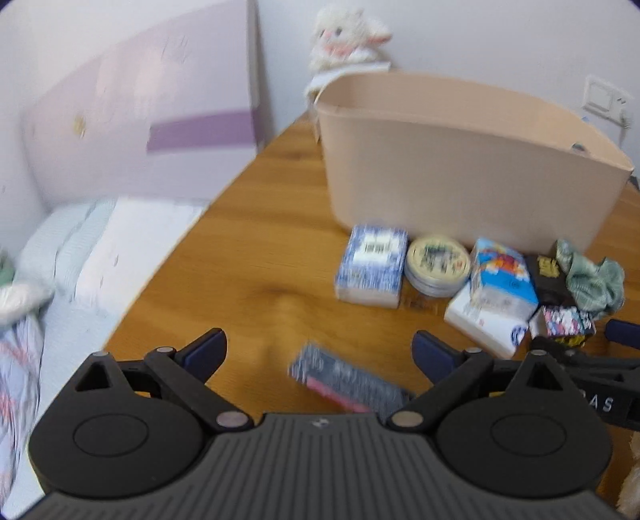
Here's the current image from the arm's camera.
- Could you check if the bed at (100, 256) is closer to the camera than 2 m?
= yes
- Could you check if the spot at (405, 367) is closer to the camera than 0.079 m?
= no
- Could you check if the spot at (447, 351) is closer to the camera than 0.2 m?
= yes
